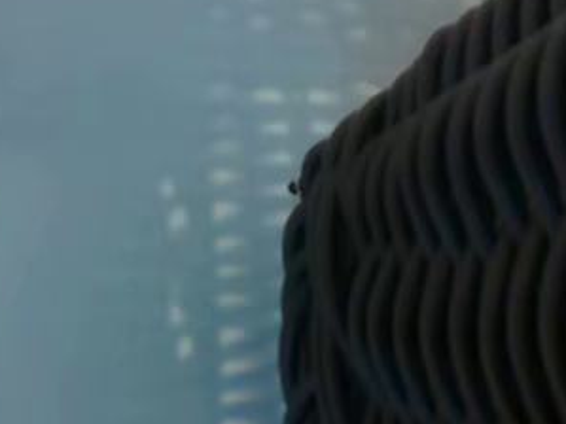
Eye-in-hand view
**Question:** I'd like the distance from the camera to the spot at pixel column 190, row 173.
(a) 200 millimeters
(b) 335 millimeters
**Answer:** (a) 200 millimeters

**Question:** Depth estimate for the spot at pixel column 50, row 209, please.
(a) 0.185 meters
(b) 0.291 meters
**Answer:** (a) 0.185 meters

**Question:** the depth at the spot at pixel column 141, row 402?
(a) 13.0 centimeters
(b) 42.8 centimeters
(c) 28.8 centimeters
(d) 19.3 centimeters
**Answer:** (d) 19.3 centimeters

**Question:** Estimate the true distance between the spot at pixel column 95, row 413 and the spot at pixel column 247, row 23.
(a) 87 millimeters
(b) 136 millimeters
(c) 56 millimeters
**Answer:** (a) 87 millimeters

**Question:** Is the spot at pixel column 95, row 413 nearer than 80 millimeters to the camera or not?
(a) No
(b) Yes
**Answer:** (a) No

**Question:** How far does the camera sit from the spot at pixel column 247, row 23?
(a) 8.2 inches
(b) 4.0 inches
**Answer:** (a) 8.2 inches

